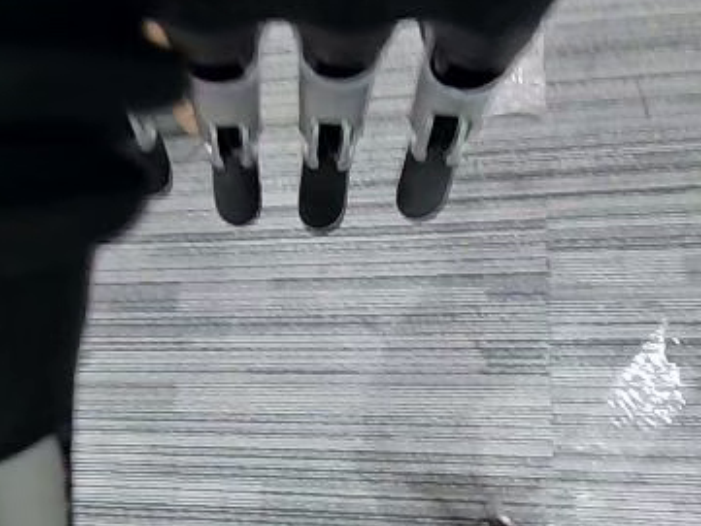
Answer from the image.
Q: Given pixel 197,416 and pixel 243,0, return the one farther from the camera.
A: pixel 197,416
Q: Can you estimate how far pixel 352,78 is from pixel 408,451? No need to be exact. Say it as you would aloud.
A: forty-seven centimetres
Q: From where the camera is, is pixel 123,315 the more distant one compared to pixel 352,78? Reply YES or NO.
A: YES
